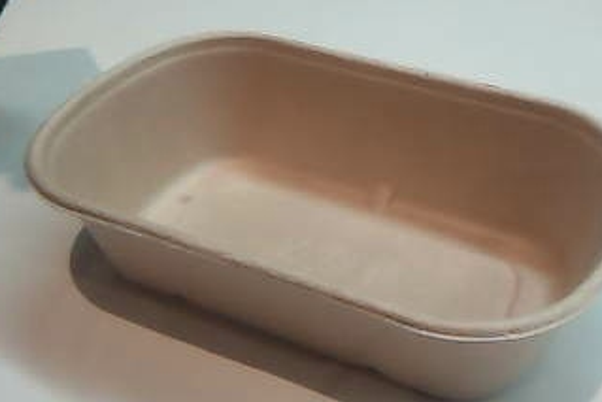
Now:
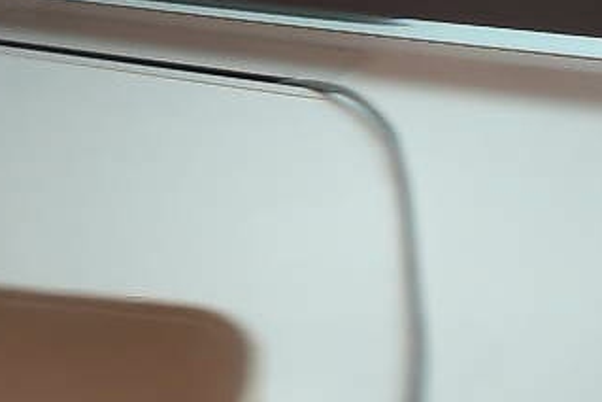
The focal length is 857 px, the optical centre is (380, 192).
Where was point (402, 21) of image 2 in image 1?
out of view
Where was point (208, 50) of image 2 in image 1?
out of view
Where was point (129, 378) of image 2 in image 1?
[466, 172]
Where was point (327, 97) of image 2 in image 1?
out of view
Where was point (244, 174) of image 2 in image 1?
out of view
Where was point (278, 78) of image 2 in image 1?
out of view
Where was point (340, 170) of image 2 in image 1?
out of view
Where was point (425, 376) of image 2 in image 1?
out of view
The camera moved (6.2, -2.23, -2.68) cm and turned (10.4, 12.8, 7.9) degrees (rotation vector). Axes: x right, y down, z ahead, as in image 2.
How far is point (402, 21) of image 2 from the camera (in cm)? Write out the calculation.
Same point in image 1: out of view, so can't triangulate
Depth ≈ 72.9 cm
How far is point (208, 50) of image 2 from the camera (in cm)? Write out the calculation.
Same point in image 1: out of view, so can't triangulate
Depth ≈ 69.6 cm
